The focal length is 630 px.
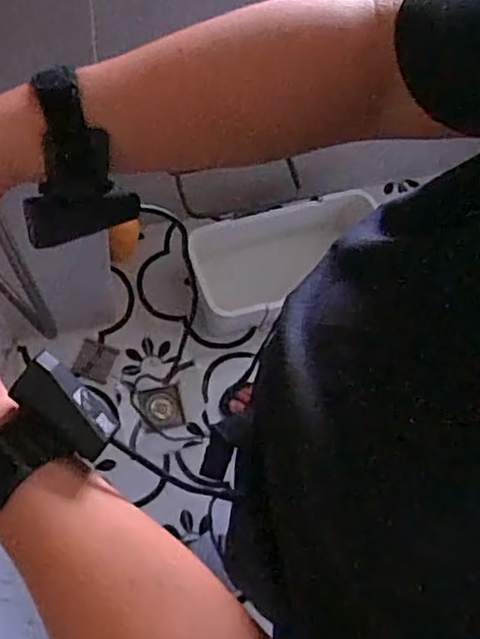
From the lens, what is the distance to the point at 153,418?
4.956 feet

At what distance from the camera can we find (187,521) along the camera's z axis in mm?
1438

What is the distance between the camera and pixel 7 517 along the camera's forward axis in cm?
37.9

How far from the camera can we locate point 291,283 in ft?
5.555

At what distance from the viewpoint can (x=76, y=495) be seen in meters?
0.383

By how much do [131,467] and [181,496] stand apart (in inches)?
5.14

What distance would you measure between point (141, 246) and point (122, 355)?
27.8 centimetres

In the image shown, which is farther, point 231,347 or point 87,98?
point 231,347

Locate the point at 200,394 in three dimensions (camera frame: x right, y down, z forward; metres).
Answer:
(-0.103, 0.176, 1.548)

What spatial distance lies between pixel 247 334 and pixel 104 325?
14.07 inches

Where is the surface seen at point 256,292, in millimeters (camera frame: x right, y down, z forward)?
(34, -76, 1684)

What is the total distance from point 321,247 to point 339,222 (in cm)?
7.6

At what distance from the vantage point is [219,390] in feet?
5.117

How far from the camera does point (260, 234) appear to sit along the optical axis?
1.624m

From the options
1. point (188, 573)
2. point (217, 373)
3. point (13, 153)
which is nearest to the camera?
point (13, 153)

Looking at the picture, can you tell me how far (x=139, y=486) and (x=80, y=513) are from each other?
1.106m

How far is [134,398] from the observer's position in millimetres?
1517

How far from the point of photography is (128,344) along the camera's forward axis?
1.582m

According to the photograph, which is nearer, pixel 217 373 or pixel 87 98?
pixel 87 98

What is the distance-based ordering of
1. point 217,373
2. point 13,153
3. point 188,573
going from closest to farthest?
point 13,153 → point 188,573 → point 217,373

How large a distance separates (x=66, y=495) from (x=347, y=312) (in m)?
0.257

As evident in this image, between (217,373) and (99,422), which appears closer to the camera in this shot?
(99,422)

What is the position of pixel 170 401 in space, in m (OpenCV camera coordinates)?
(-0.173, 0.192, 1.529)
